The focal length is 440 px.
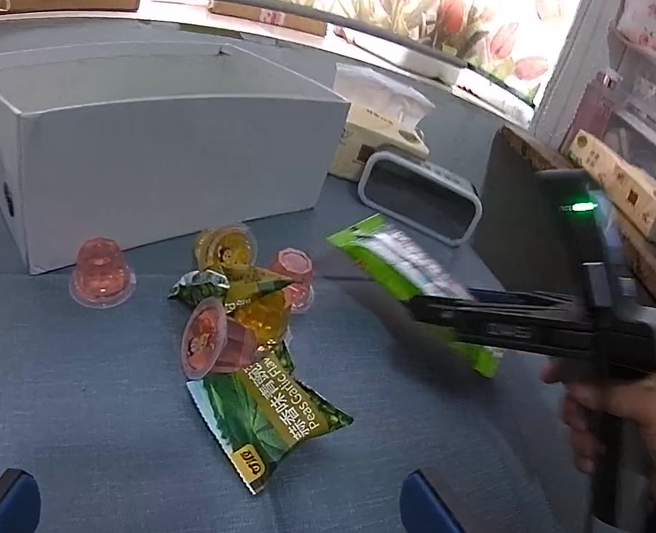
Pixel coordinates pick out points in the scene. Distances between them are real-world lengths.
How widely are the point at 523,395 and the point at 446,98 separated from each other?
0.56 metres

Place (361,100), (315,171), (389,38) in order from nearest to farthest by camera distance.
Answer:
(315,171) → (361,100) → (389,38)

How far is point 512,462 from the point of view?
0.28 meters

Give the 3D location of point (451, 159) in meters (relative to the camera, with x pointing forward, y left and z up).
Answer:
(0.821, -0.247, 0.211)

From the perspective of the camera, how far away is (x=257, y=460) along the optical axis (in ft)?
0.67

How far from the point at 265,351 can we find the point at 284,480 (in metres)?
0.07

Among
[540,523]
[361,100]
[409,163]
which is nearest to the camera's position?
[540,523]

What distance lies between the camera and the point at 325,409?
0.740 feet

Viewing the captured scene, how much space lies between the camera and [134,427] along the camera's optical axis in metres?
0.20

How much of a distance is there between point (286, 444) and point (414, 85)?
66.0 centimetres

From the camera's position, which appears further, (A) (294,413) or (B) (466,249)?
(B) (466,249)

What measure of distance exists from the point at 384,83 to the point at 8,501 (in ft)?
1.70

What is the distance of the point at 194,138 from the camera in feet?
0.95

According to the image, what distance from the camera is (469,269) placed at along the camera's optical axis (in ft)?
1.56

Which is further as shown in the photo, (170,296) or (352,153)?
(352,153)

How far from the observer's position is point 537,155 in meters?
0.72

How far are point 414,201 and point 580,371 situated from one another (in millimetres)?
297

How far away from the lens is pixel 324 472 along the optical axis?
8.76 inches

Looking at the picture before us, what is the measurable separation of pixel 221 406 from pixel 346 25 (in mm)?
593

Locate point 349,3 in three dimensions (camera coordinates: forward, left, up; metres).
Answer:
(0.584, -0.056, 0.400)

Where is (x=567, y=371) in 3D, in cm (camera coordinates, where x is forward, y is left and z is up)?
(23.3, -14.8, -5.4)

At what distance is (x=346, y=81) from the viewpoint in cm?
48.8

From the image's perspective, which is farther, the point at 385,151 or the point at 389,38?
the point at 389,38
